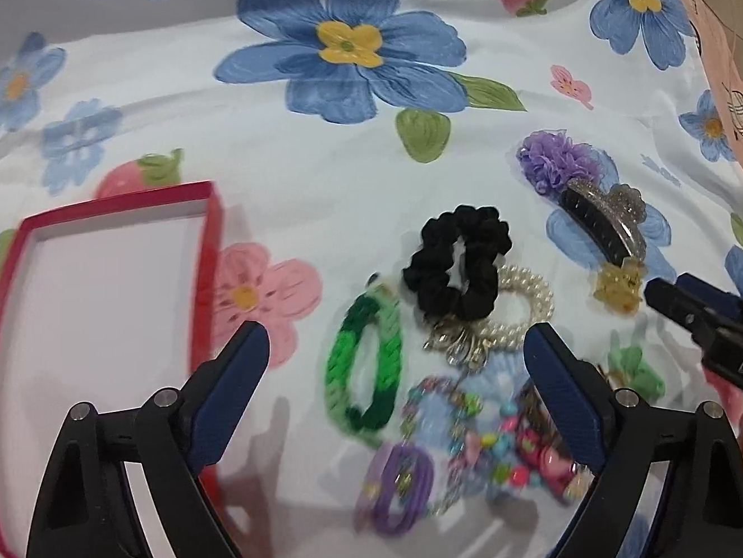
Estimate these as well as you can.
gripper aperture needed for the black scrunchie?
I'd put it at 0.047 metres.
